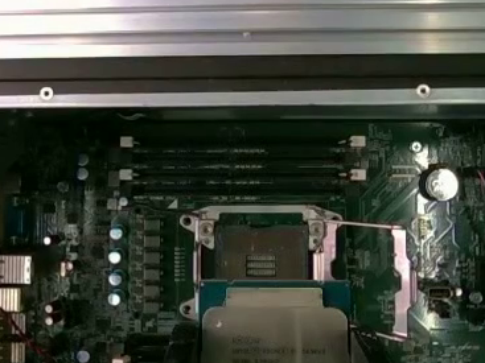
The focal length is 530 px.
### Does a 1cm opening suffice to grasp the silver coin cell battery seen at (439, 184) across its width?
no

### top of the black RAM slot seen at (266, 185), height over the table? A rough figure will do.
It reaches 2cm.

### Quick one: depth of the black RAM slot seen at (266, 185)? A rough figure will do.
Roughly 33cm.

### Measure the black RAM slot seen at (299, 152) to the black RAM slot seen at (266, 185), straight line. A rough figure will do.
Around 3cm.

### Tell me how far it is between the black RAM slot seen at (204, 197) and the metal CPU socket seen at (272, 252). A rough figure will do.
My estimate is 6cm.

